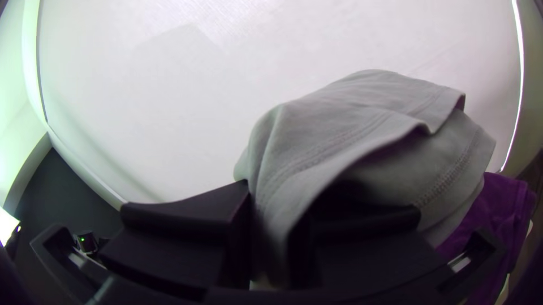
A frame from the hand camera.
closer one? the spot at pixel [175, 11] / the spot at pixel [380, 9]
The spot at pixel [380, 9]

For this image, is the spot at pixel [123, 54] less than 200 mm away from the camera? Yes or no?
No

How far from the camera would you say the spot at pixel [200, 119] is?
409 mm

